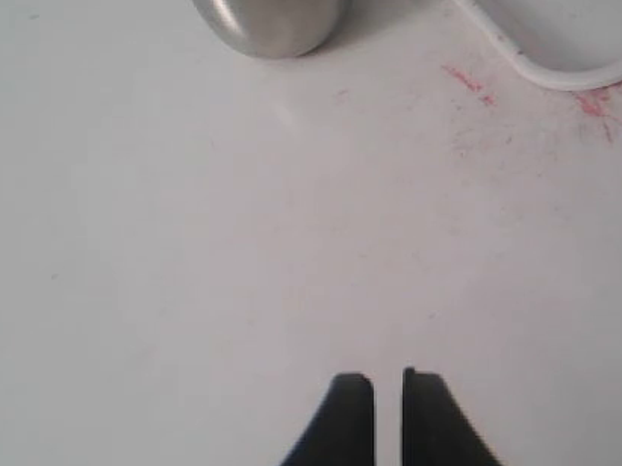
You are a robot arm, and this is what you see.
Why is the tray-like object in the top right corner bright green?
It isn't green; the tray-like object in the top right corner is white.
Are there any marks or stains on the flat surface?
Yes, a few.
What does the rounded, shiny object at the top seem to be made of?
Metal, perhaps stainless steel.
Measure how far the white counter located at [167, 279] and pixel [541, 195] are from each other. (Unit: m)
0.192 metres
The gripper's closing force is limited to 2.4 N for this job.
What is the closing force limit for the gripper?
2.4 N
